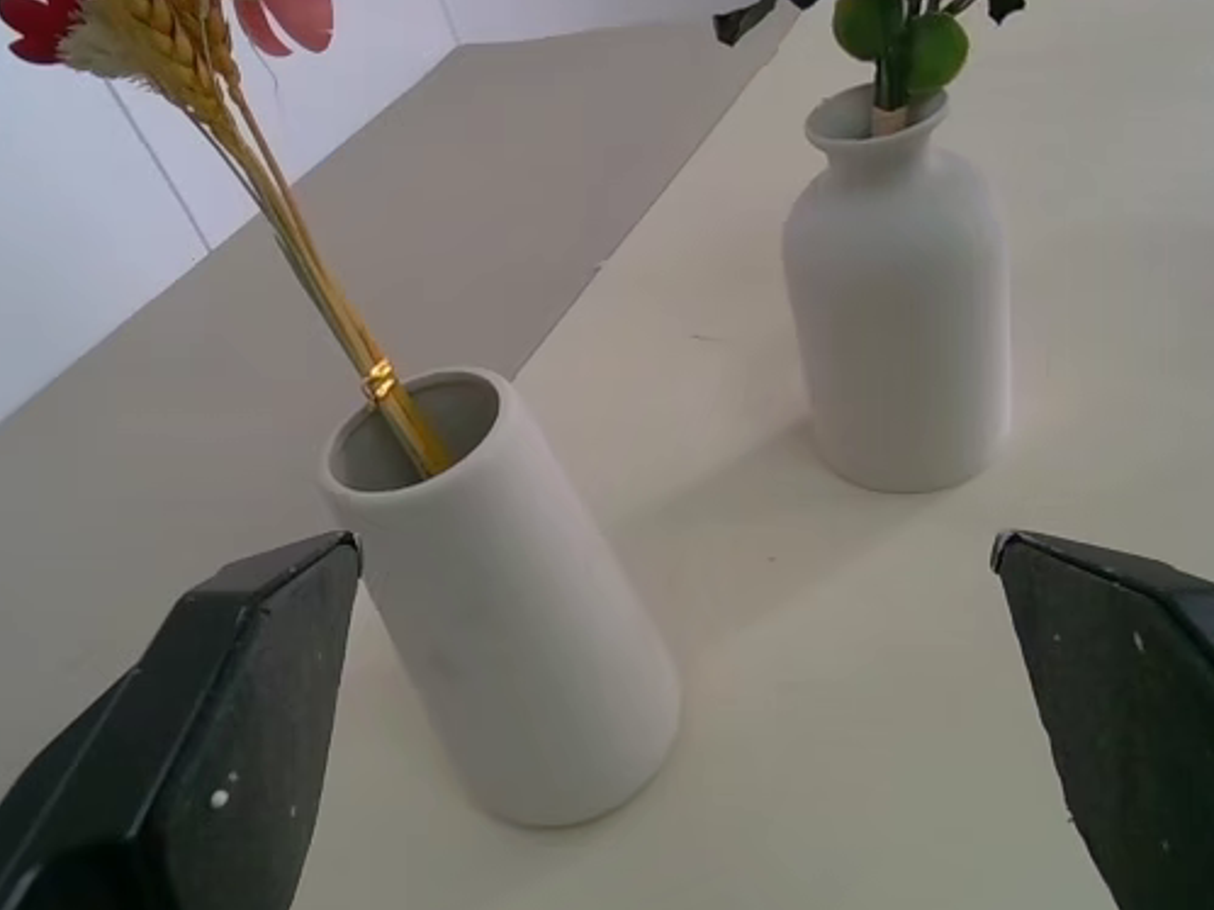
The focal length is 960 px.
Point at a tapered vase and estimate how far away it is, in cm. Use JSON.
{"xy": [499, 602], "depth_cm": 24.8}
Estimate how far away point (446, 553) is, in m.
0.237
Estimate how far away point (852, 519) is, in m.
0.365
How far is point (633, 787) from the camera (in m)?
0.301
